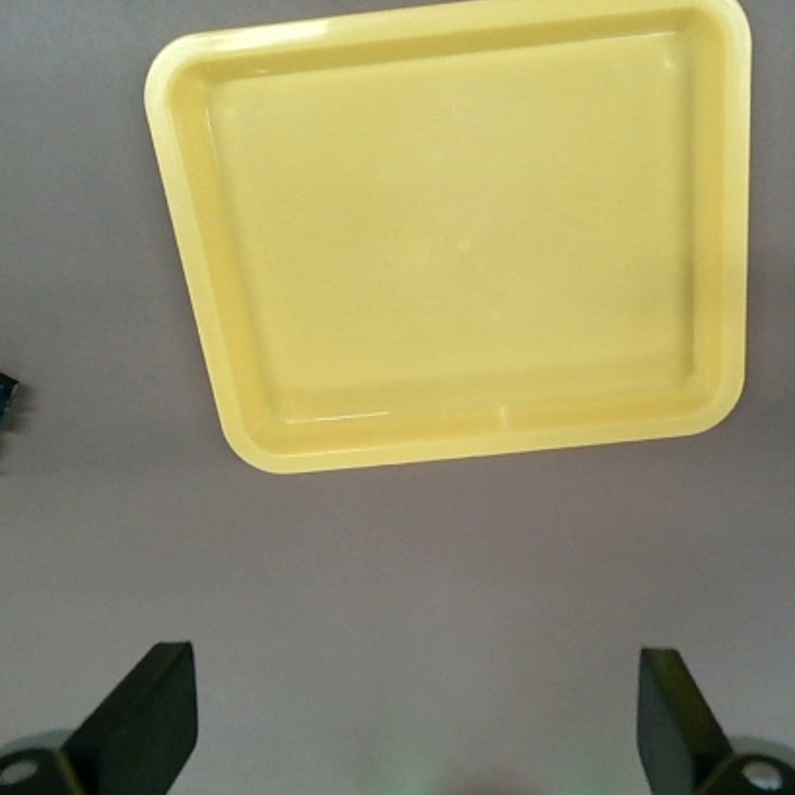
Operator: Is the yellow tray's width under 8.9 in?
Robot: No
